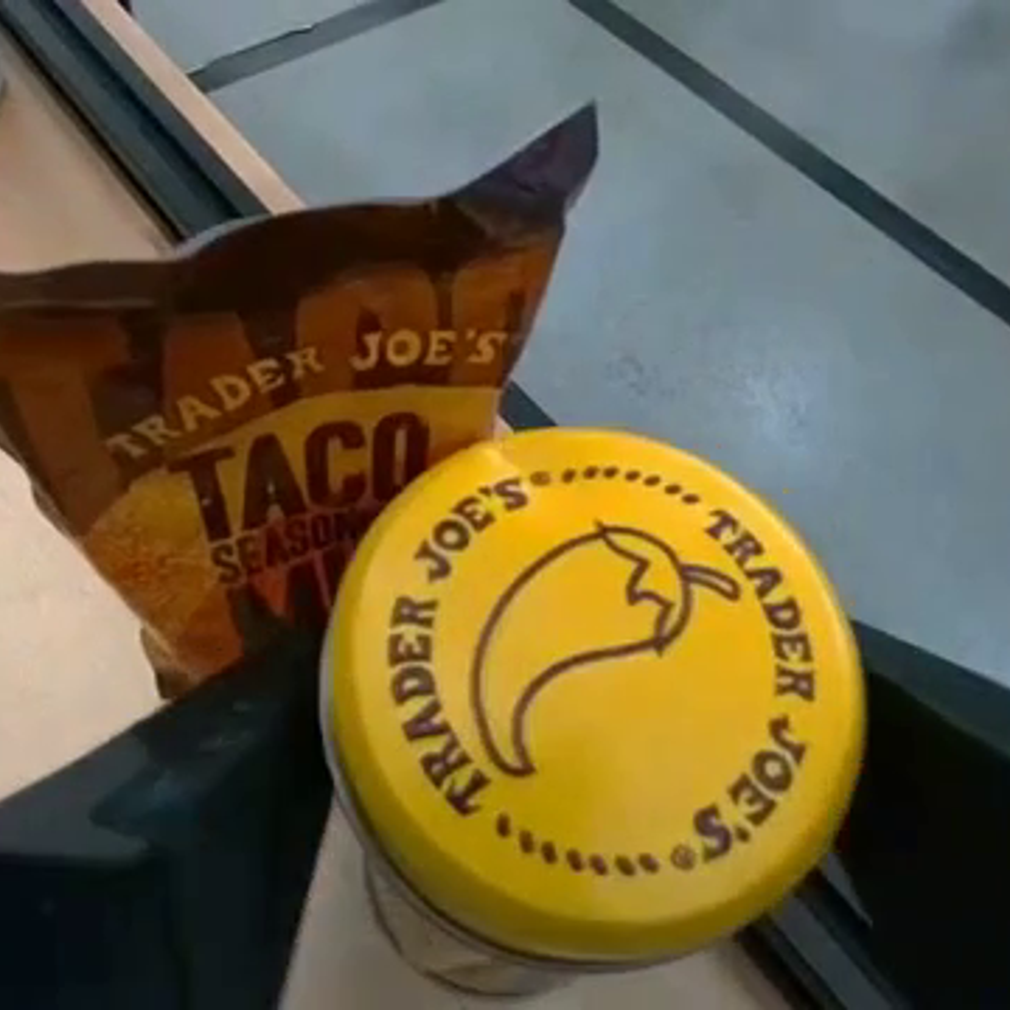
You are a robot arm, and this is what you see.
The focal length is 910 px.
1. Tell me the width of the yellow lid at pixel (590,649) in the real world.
0.045 meters
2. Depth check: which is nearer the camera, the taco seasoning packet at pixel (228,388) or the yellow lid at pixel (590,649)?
the yellow lid
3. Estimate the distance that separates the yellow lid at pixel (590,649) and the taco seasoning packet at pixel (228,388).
0.053 meters
